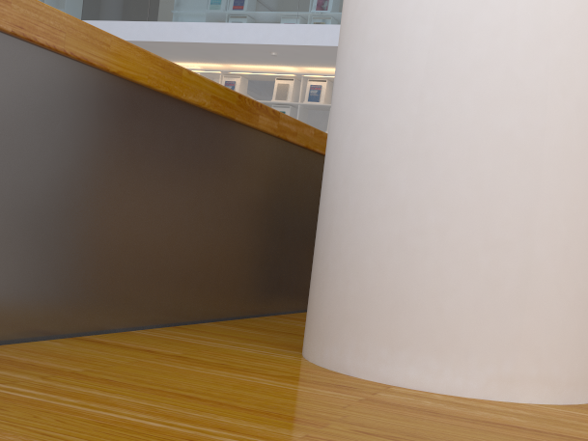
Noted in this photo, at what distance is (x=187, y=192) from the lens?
1413mm

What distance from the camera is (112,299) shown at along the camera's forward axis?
124cm

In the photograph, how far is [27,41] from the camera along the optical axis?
40.5 inches

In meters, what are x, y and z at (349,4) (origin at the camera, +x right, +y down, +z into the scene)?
(0.08, -0.29, 1.19)

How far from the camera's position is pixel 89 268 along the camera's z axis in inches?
46.5

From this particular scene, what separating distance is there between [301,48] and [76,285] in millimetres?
8209

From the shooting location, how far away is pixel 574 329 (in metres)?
1.05

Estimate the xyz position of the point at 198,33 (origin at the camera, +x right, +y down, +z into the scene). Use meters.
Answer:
(-1.04, -2.03, 9.43)

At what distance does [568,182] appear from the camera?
1033 mm

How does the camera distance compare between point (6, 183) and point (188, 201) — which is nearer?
point (6, 183)

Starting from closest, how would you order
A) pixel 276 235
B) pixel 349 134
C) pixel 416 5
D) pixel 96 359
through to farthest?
pixel 96 359 → pixel 416 5 → pixel 349 134 → pixel 276 235

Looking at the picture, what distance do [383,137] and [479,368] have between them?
308mm

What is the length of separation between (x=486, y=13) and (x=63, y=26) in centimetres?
51

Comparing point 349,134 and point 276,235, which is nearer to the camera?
point 349,134

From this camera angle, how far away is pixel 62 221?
1.12 metres

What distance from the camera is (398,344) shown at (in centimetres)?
104

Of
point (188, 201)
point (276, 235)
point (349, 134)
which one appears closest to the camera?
point (349, 134)

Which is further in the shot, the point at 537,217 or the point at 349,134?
the point at 349,134

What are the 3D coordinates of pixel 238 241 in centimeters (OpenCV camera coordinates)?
(-10, 4, 160)

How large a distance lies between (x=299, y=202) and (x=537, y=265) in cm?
90

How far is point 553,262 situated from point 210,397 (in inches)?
17.9

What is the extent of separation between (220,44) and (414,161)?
8618 mm

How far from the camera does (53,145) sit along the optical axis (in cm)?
109
